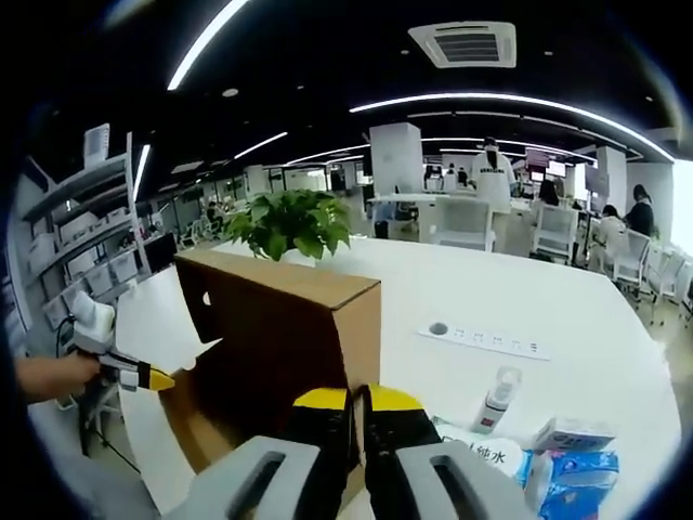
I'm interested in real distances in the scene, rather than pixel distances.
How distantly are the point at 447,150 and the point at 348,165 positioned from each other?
2901mm

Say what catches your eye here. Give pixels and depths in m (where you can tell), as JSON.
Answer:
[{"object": "box", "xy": [292, 347]}, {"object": "white power strip", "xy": [484, 341], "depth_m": 0.391}, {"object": "small spray bottle", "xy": [493, 398], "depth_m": 0.186}, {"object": "tissue pack", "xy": [488, 455], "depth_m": 0.144}]

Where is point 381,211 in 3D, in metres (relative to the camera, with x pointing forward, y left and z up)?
(4.206, -0.460, 1.269)

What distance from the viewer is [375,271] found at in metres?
0.76

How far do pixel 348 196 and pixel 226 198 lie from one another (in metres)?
3.45

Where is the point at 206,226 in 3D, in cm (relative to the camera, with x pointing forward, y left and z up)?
(459.3, 367.1, 126.0)

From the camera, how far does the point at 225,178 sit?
5.33 metres

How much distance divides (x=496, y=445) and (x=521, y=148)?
6873 millimetres

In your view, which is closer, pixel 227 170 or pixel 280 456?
pixel 280 456

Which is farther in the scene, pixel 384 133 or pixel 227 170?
pixel 227 170

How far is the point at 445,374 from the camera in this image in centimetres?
33.7

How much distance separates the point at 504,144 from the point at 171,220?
9.21 metres

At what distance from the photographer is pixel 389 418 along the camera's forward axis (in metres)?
0.07

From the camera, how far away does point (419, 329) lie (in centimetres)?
45.7

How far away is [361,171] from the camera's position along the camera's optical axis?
216.38 inches

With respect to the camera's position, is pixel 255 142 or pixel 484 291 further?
pixel 255 142

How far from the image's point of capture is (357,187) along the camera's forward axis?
220.94 inches

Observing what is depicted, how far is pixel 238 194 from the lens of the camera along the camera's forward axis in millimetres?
5539
